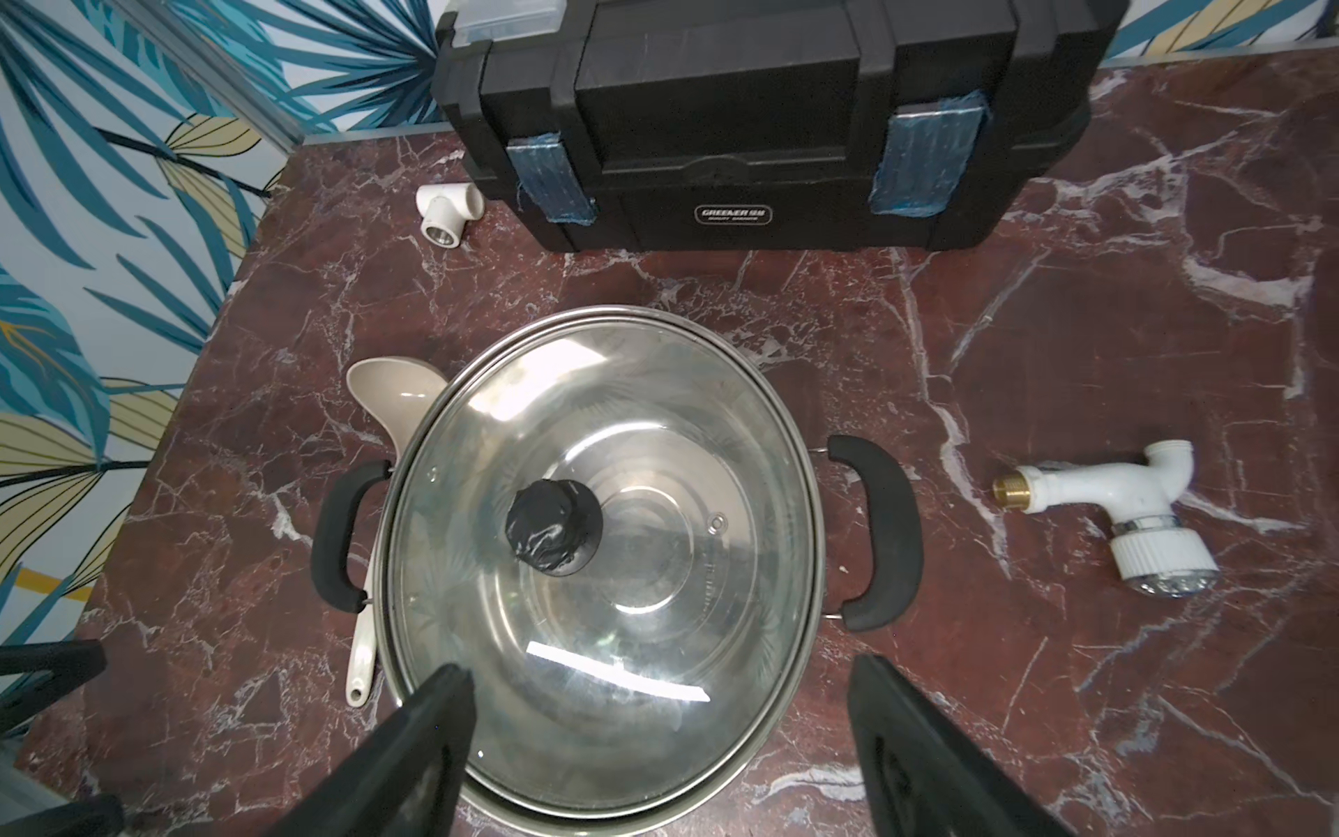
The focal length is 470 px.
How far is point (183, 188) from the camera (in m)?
0.587
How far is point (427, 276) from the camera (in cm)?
51.0
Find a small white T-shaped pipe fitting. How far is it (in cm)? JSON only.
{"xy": [448, 210], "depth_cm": 48.8}
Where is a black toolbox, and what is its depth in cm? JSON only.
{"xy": [761, 109], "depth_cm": 28.2}
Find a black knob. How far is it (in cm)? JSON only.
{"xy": [556, 528], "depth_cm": 21.7}
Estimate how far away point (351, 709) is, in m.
0.384
